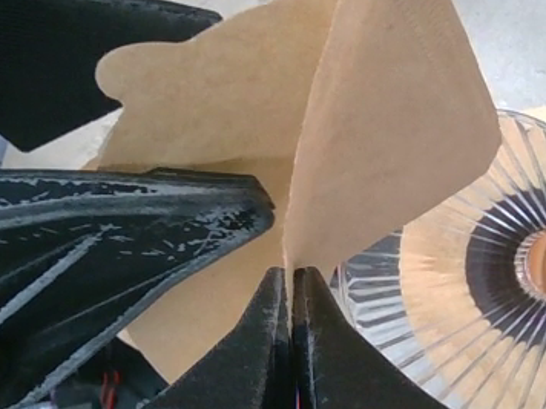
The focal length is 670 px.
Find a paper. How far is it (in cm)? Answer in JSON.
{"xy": [309, 98], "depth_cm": 13.2}
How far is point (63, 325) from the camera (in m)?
0.154
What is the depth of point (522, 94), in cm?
39.4
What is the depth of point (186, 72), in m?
0.137
